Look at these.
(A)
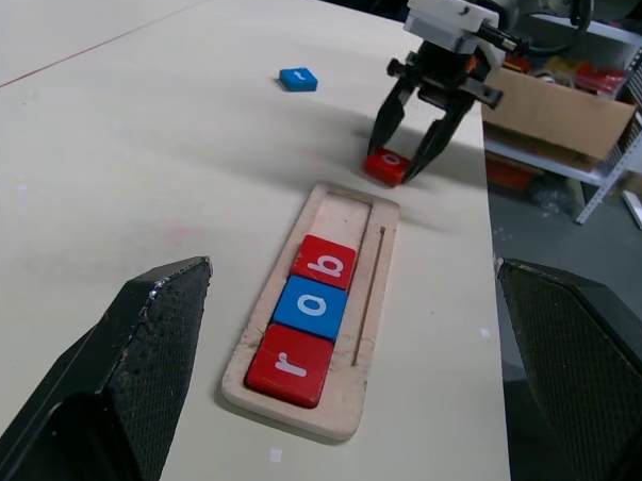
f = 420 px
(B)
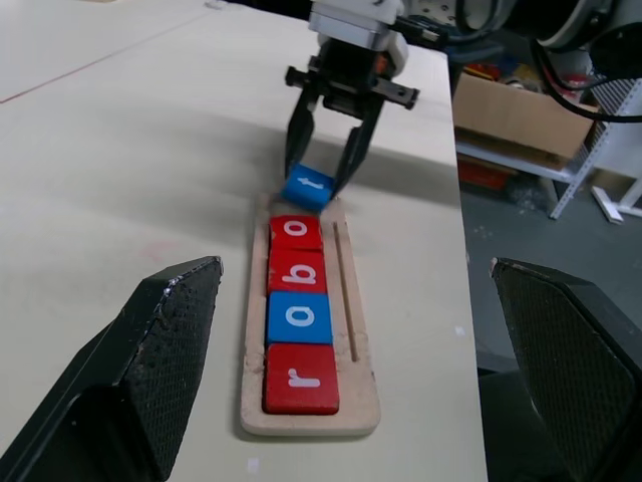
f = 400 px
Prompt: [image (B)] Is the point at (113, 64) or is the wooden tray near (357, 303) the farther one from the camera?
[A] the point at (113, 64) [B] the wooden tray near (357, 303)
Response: [A] the point at (113, 64)

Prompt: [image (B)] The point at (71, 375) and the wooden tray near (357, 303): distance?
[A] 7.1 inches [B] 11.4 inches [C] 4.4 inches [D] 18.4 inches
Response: [A] 7.1 inches

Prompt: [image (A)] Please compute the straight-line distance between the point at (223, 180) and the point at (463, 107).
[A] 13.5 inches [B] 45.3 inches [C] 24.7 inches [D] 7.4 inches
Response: [D] 7.4 inches

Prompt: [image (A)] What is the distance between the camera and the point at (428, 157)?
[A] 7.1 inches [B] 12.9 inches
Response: [B] 12.9 inches

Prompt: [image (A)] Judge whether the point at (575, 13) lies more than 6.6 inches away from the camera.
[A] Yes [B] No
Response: [A] Yes

